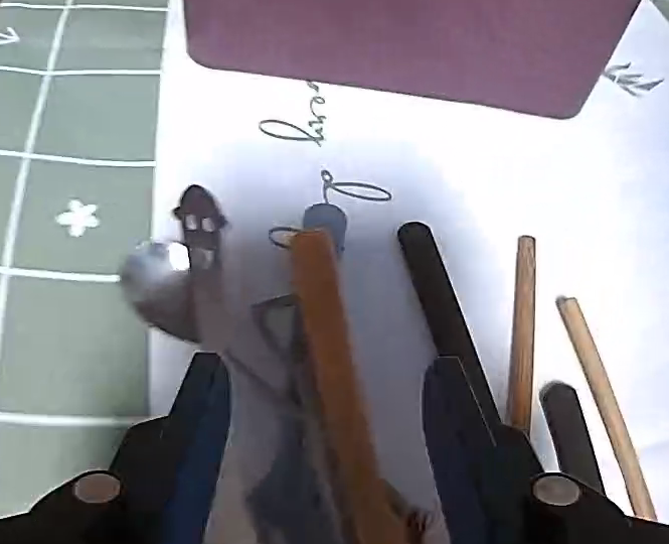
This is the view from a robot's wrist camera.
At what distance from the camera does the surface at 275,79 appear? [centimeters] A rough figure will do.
25 cm.

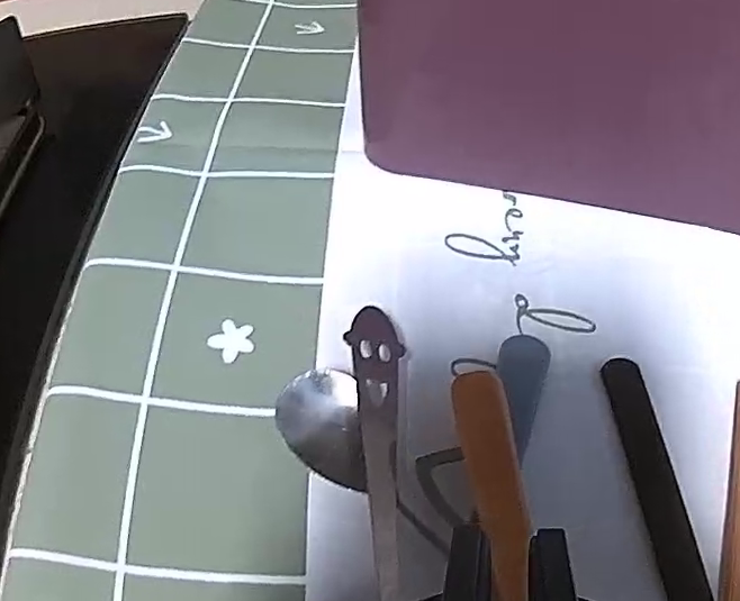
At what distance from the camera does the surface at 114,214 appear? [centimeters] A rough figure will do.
24 cm.

